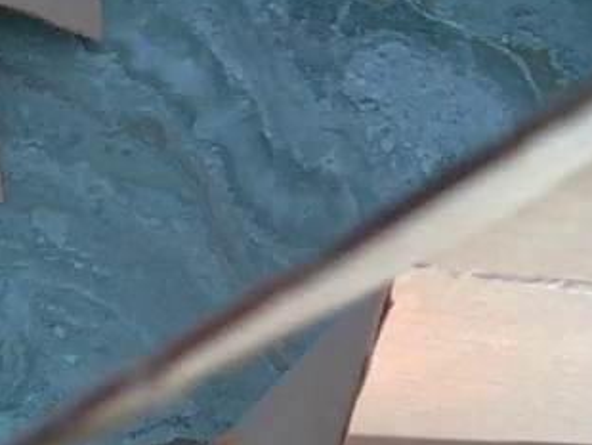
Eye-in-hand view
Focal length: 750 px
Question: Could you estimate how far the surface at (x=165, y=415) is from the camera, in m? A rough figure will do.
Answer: It's about 0.18 meters away.

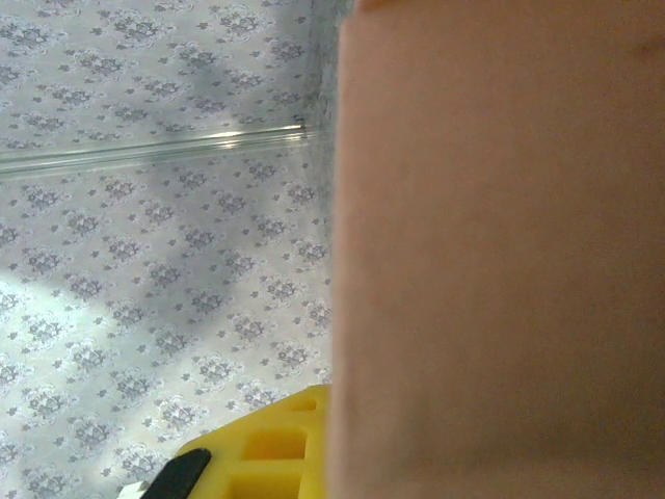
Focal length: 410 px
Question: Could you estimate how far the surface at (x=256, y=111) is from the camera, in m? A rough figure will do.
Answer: It's about 0.73 meters away.

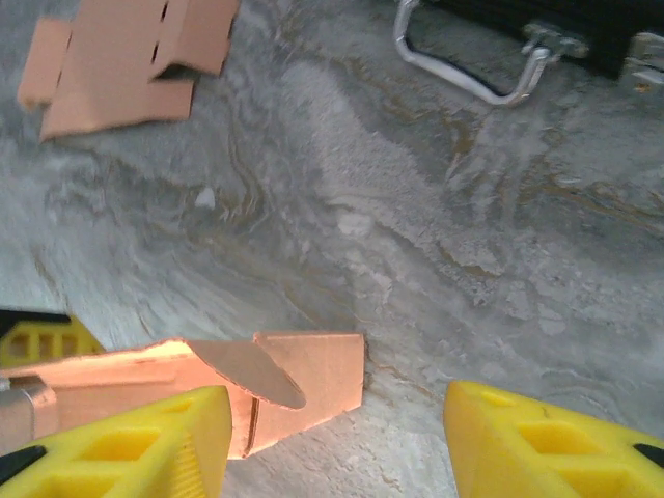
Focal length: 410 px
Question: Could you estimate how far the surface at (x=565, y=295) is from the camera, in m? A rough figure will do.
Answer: It's about 0.20 meters away.

